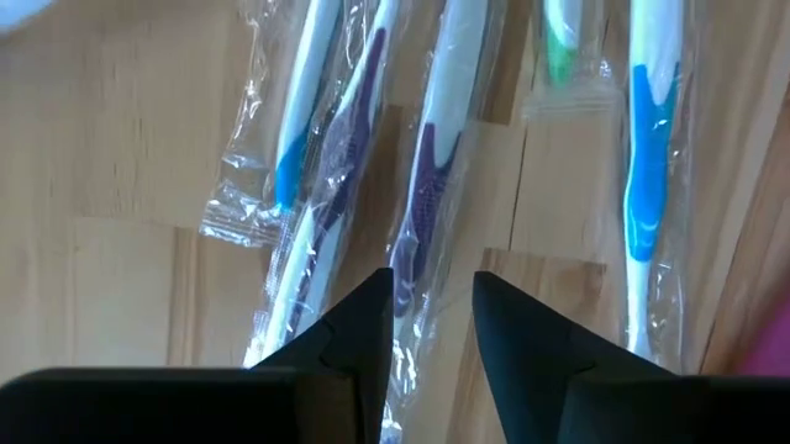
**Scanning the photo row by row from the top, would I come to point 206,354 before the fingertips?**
no

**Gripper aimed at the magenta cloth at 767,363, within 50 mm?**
no

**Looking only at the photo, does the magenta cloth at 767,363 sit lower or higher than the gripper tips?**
lower

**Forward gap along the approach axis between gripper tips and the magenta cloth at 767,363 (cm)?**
1.5 cm

